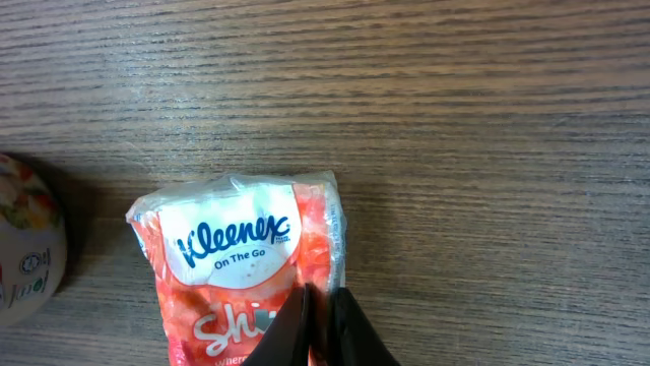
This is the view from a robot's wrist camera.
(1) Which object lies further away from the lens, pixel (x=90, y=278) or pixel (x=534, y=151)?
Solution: Of pixel (x=90, y=278) and pixel (x=534, y=151), the more distant from the viewpoint is pixel (x=90, y=278).
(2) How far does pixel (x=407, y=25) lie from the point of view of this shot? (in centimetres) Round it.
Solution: Seen from the camera, pixel (x=407, y=25) lies at a depth of 9 cm.
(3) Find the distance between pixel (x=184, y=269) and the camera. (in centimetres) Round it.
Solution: In this image, the depth of pixel (x=184, y=269) is roughly 9 cm.
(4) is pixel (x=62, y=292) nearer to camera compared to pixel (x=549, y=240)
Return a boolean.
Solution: False
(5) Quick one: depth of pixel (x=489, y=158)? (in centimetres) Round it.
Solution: The scene depth at pixel (x=489, y=158) is 10 cm.
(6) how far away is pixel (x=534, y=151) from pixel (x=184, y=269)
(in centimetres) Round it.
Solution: In the real scene, pixel (x=184, y=269) and pixel (x=534, y=151) are separated by 10 cm, point to point.
